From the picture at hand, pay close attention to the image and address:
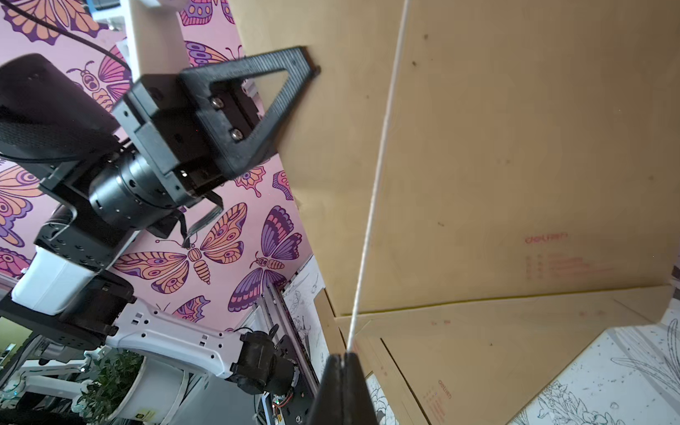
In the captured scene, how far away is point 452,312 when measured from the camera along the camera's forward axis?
0.736ft

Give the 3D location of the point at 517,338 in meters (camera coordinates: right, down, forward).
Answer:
(0.234, 0.155, 0.367)

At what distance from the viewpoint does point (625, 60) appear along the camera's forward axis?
0.131 meters

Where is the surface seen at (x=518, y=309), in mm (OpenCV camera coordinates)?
(130, 66, 203)

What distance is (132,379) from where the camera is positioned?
758 mm

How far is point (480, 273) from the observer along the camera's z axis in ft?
0.643

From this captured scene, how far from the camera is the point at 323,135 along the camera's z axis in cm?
18.1

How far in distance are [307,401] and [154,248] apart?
1.657 feet

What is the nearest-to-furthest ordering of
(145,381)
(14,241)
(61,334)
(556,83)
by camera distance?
(556,83) → (61,334) → (14,241) → (145,381)

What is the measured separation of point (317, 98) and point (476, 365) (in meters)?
0.391

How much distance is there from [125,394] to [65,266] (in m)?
0.695

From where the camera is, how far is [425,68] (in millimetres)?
150

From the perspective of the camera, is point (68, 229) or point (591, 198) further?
point (68, 229)

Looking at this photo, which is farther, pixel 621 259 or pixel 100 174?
pixel 100 174

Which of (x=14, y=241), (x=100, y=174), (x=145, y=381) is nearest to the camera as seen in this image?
(x=100, y=174)

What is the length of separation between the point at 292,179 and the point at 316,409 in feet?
0.489

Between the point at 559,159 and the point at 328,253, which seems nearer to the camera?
the point at 559,159

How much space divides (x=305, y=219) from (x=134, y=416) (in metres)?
0.935

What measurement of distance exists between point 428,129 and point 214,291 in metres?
0.800

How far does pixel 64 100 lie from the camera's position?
0.187 metres

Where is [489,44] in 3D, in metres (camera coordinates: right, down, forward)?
(0.074, -0.077, 0.138)

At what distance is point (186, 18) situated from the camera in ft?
2.000

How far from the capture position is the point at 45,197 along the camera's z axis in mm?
587
